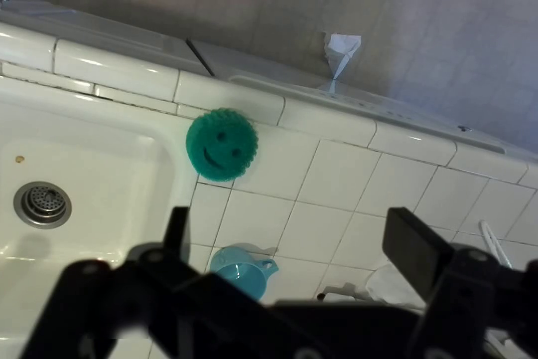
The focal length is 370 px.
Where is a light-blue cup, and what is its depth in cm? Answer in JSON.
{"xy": [246, 272], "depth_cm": 59.3}
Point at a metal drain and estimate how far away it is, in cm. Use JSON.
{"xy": [41, 200], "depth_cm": 75.1}
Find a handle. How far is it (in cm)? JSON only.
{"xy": [269, 267], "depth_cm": 57.9}
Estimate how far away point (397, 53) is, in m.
1.34
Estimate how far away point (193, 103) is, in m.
0.51
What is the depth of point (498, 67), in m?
1.40
